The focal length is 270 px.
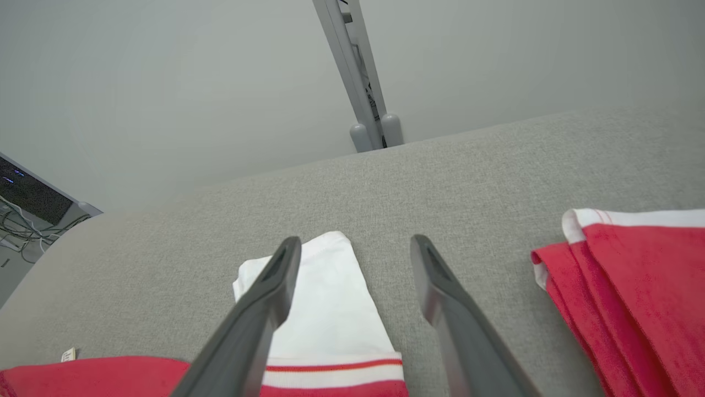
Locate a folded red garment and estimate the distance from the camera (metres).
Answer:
(633, 275), 0.124 metres

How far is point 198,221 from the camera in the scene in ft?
1.15

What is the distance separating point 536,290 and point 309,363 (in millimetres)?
157

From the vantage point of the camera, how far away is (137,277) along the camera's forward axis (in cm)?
31.5

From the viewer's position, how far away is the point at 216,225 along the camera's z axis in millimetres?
331

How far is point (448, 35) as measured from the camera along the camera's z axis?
44.4cm

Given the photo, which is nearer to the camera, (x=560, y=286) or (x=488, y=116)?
(x=560, y=286)

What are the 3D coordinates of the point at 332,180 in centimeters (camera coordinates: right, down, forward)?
(-2.2, -4.7, 31.9)

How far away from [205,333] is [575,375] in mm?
268

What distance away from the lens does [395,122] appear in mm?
579

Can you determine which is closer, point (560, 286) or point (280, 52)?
point (560, 286)

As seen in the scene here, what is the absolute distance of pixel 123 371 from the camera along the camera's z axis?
0.23 m

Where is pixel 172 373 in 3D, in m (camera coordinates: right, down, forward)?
(-0.142, 0.121, 0.211)

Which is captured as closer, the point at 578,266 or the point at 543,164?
the point at 578,266

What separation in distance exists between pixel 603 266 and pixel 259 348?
0.16 metres

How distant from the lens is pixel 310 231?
26.9 centimetres

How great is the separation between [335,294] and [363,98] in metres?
0.46

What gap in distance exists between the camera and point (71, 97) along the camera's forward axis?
0.57 m
